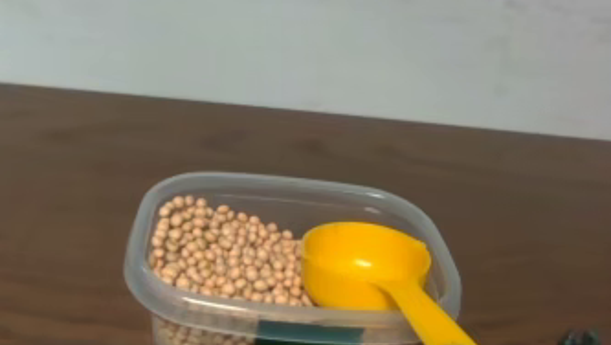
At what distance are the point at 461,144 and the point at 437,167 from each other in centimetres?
7.2

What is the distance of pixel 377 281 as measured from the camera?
27.5cm

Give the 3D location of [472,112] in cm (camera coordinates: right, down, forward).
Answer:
(17.6, -6.3, 66.5)

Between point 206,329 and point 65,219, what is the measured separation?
0.654ft

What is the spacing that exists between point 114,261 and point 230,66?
0.29m

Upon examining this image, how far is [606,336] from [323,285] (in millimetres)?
215

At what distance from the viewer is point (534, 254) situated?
0.47 metres

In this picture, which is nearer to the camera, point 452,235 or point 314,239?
point 314,239

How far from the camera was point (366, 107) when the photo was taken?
2.113 ft

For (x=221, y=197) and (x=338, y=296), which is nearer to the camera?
(x=338, y=296)

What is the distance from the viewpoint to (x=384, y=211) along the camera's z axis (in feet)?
1.14

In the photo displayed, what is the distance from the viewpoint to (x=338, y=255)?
12.16 inches

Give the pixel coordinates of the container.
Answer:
(265, 188)

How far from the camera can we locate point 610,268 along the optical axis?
1.532 feet

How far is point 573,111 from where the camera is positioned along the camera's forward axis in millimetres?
681

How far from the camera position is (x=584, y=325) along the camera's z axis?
0.40m

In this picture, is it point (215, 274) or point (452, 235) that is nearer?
point (215, 274)

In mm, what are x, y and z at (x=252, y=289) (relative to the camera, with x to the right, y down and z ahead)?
(-26, 57, 287)
